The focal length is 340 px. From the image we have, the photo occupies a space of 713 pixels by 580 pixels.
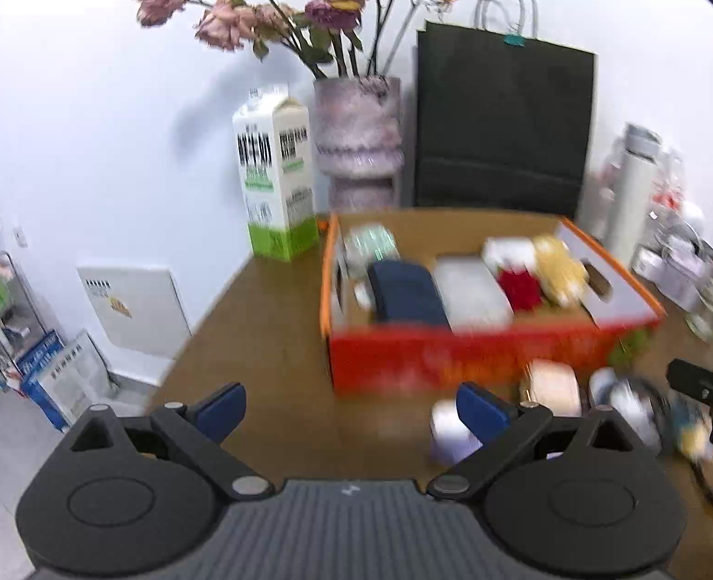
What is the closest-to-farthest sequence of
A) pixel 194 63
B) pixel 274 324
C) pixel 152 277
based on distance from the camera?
pixel 274 324 → pixel 194 63 → pixel 152 277

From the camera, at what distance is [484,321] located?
11.87 inches

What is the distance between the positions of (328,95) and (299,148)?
0.087m

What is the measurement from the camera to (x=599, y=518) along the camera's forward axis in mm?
36

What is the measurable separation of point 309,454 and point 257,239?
31.8cm

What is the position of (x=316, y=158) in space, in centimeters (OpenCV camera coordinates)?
(-5.8, -19.2, 47.7)

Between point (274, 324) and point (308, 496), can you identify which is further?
point (274, 324)

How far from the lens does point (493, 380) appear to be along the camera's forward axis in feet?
0.839

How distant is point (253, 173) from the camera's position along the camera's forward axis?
399 mm

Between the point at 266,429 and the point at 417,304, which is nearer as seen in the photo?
the point at 266,429

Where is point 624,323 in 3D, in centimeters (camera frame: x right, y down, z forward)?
(23.0, 2.6, 22.8)

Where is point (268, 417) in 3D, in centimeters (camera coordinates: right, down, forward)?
(-6.9, 9.9, 24.9)

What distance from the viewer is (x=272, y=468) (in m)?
0.212

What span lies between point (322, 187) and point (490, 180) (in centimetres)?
27.5

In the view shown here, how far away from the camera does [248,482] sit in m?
0.059

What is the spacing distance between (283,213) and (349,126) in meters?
0.143

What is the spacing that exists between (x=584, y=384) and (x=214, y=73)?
71.1cm

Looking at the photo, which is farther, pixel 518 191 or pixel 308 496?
pixel 518 191

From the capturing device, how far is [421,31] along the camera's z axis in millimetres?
353

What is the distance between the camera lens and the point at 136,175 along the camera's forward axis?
0.630m

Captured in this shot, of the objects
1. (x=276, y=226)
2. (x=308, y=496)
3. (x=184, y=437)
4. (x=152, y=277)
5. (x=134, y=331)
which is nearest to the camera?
(x=308, y=496)

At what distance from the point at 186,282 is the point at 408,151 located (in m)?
0.597

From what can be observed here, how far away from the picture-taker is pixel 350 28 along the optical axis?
0.304m
